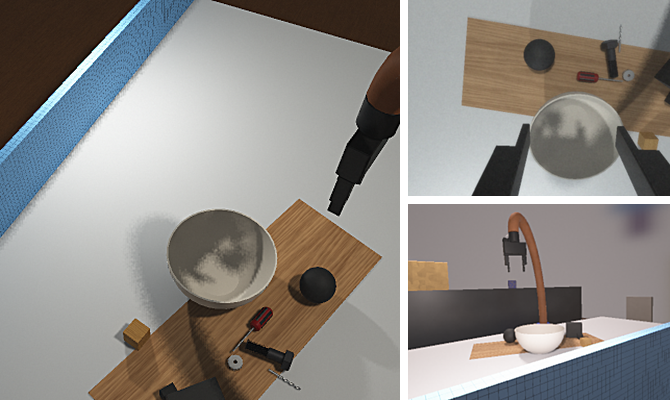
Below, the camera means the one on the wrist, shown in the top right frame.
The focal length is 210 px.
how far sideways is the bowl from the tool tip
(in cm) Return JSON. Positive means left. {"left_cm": -3.2}
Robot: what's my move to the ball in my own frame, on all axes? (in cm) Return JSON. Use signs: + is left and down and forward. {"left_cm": 4.8, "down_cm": -2.0, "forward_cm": 25.6}
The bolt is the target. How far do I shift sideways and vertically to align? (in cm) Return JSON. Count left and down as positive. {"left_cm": -10.3, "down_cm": -1.0}
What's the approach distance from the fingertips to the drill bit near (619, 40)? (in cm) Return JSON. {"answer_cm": 32.4}
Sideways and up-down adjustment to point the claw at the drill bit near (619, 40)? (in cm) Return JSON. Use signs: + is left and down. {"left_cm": -12.4, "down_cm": -4.2}
